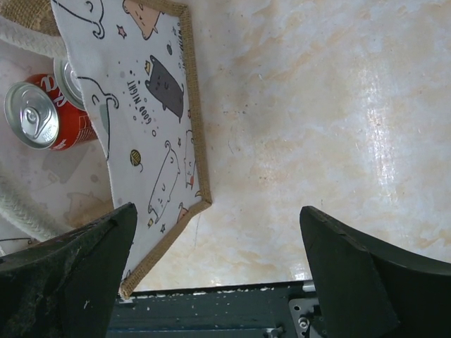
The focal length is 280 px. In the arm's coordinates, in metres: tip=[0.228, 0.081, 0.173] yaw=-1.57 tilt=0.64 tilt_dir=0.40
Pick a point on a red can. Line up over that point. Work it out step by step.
Red can: at (41, 116)
Spot straight below the gripper: (262, 149)
Error right in the image ≈ -0.161 m
Error up in the image ≈ 0.040 m
Image right, in the arm's axes = (cos(yaw), sin(yaw)) = (cos(-1.57), sin(-1.57)) = (0.001, -1.000)
Image up, in the arm's axes = (-sin(yaw), cos(yaw)) = (1.000, 0.001)
Move = error right × image right + error up × image up = -0.161 × (0.001, -1.000) + 0.040 × (1.000, 0.001) = (0.040, 0.161) m
Target = tip + move = (0.228, 0.081) + (0.040, 0.161) = (0.268, 0.242) m
Length of the move = √(0.040² + 0.161²) = 0.166 m
Lined up to begin with (within 0.02 m)? 0.166 ≥ 0.02, so no
